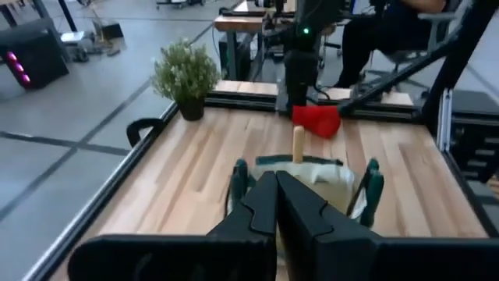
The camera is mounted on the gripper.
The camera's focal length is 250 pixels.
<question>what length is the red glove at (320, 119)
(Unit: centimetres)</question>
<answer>About 12.4 centimetres.</answer>
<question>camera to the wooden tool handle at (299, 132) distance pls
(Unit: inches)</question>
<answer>About 16.0 inches.</answer>
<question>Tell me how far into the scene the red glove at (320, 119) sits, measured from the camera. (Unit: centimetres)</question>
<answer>About 67.0 centimetres.</answer>
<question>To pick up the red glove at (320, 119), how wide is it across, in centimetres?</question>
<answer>About 7.5 centimetres.</answer>
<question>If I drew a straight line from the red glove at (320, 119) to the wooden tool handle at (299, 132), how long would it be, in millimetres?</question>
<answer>About 287 millimetres.</answer>
